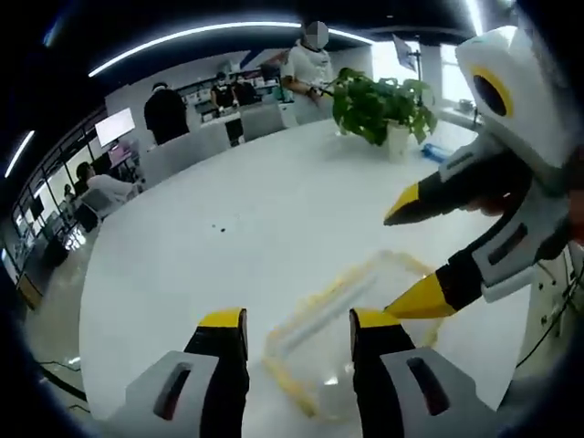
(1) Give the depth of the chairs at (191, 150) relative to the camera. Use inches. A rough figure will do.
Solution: 31 in
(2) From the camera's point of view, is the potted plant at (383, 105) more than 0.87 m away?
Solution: no
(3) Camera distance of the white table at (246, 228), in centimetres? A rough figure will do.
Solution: 38 cm
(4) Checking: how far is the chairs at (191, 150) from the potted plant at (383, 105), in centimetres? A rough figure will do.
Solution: 82 cm
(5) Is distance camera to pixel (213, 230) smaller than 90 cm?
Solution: yes
